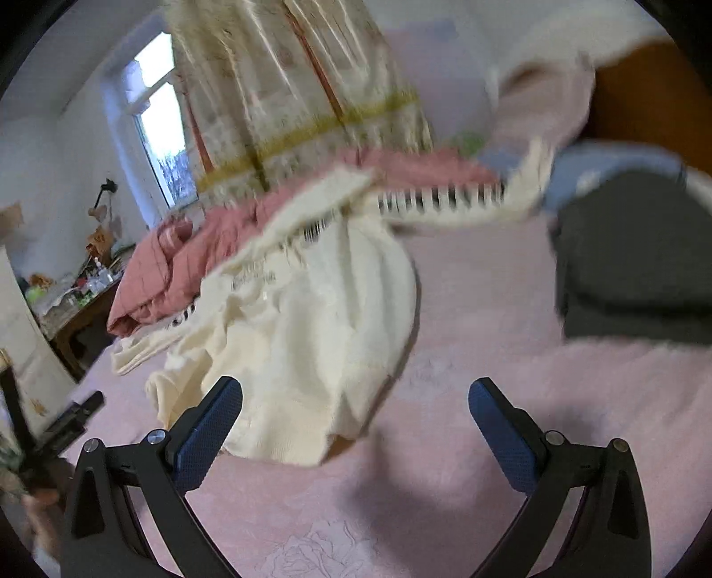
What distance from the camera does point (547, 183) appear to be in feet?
1.318

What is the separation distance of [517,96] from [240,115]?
124.2cm

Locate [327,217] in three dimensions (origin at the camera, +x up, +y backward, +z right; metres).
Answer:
(0.184, -0.589, -0.061)

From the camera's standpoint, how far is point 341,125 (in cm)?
108.0

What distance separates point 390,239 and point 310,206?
0.806ft

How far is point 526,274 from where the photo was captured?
0.301 meters

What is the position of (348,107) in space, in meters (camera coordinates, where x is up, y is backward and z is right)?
(0.880, -1.029, -0.031)

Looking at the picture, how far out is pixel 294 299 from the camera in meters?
0.377

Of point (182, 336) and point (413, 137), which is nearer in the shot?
point (182, 336)

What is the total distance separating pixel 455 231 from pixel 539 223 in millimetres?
167

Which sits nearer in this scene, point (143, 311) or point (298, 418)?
point (298, 418)

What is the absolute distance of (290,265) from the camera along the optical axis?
57.6cm

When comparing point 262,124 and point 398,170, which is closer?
point 398,170

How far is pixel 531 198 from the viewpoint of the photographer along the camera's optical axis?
415 millimetres

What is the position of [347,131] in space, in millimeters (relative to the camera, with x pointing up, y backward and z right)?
(786, -1102, -34)

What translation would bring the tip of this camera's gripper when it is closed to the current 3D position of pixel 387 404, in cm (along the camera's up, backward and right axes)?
(-5.5, -9.8, 2.7)

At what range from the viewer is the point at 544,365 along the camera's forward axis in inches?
7.32

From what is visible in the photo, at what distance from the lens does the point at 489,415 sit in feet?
0.287

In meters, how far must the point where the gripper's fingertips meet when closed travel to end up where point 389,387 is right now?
0.126

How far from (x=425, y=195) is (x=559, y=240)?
0.326 m

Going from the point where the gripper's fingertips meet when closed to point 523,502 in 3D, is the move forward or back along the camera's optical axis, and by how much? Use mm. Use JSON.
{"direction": "back", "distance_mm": 24}

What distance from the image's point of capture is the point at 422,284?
373mm

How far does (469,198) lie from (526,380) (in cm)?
44.1

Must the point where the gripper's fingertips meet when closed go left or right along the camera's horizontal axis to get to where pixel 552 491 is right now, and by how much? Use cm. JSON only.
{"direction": "right", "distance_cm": 4.7}

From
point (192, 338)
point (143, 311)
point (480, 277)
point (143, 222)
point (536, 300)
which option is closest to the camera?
point (536, 300)

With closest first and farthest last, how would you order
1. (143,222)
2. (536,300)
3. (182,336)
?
(536,300) < (182,336) < (143,222)

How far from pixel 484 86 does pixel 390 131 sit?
60.5 centimetres
